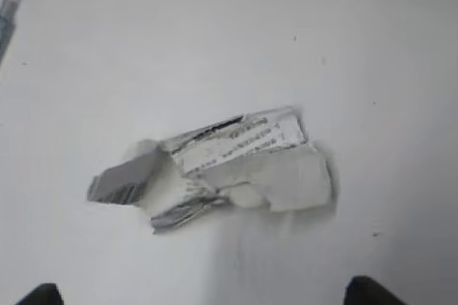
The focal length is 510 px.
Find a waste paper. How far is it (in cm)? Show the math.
Location: (213, 172)
Opposite edges: (88, 191), (325, 154)
Apparent span = √((325 - 88)² + (191 - 154)²) = 240 px
Physical span ≈ 9.1 cm
Distance = focal length × physical span / apparent span = 510 × 9.1 / 240 = 19.3 cm
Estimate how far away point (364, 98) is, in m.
0.19
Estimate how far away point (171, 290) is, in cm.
20.7
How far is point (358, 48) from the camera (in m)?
0.19
